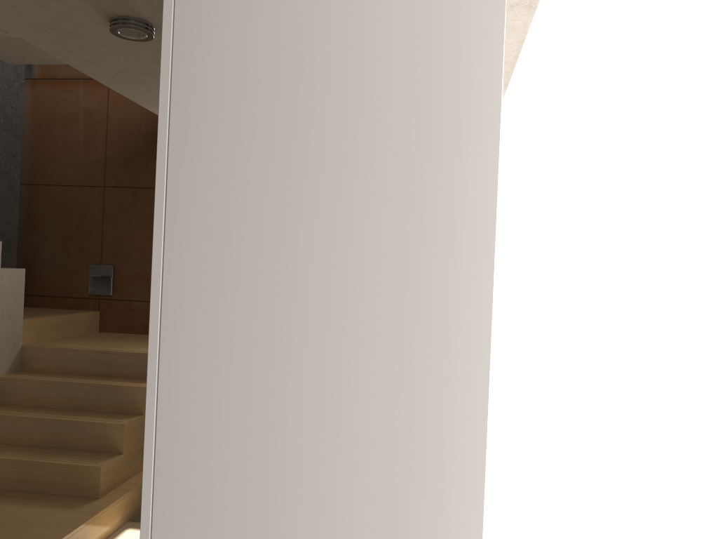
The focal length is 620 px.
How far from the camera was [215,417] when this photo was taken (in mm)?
1093

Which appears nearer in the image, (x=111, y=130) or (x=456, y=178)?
(x=456, y=178)

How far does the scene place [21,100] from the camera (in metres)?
5.45

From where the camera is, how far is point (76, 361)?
4.33 meters

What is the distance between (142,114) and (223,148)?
4.68 meters

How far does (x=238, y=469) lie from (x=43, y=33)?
7.94ft

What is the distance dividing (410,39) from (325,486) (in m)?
0.78

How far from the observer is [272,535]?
3.54 ft

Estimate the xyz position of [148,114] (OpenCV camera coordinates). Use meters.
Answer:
(-1.81, -1.33, 5.34)

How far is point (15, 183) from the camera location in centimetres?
543

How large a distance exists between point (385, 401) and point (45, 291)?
17.1ft

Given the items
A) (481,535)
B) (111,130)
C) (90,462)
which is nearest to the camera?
(481,535)

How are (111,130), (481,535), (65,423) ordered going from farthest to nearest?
(111,130) → (65,423) → (481,535)

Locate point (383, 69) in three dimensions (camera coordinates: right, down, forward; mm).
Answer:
(41, -341, 1060)

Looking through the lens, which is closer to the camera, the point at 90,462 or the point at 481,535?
the point at 481,535

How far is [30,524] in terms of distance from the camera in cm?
313

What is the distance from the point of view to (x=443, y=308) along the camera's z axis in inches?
41.1

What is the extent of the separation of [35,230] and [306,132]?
5176 millimetres

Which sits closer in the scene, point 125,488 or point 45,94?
point 125,488

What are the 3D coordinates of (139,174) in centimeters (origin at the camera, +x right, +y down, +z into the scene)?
(-189, -82, 534)

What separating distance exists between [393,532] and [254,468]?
261mm

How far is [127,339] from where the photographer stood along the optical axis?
4969 mm

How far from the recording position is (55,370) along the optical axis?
14.3ft
